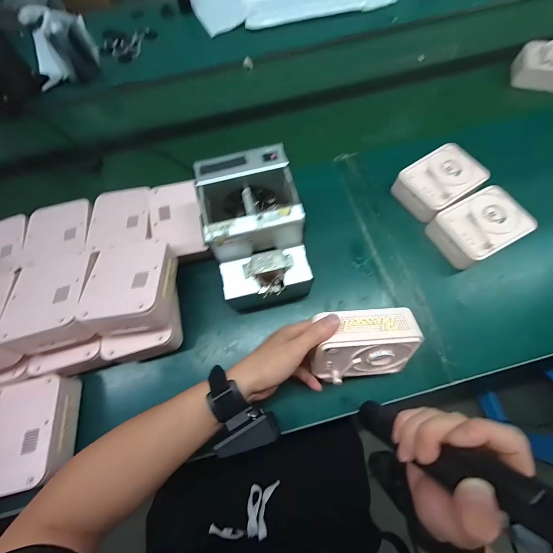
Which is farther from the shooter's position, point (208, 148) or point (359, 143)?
point (359, 143)

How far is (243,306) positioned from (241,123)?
1.867 ft

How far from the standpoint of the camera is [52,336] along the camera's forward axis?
321 mm

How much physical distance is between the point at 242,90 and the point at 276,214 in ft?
1.921

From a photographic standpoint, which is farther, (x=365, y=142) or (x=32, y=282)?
(x=365, y=142)

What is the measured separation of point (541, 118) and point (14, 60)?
1202 millimetres

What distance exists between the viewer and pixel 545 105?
0.549m

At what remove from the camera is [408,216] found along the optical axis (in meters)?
0.474

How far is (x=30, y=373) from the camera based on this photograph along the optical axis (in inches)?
13.61

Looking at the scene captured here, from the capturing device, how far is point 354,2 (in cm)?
72.0

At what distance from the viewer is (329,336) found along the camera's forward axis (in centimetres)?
29.3

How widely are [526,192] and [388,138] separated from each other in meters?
0.371

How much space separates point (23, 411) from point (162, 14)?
1.106 metres

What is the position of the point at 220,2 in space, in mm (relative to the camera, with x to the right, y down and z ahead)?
(-160, -786, 744)

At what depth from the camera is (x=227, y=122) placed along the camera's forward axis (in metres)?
0.708

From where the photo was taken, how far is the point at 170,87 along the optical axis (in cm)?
63.9

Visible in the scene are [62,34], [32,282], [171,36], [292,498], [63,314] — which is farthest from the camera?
[171,36]

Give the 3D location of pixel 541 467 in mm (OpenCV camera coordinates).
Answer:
(1017, 733, 996)

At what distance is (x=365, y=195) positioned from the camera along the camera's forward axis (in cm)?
49.1

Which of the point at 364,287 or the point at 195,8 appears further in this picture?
the point at 195,8

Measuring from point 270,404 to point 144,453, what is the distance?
164mm

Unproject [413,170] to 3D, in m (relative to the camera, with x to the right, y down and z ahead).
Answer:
(0.240, -0.185, 0.454)

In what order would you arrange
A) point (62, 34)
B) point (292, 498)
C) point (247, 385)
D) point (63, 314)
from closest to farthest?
point (247, 385) → point (63, 314) → point (292, 498) → point (62, 34)
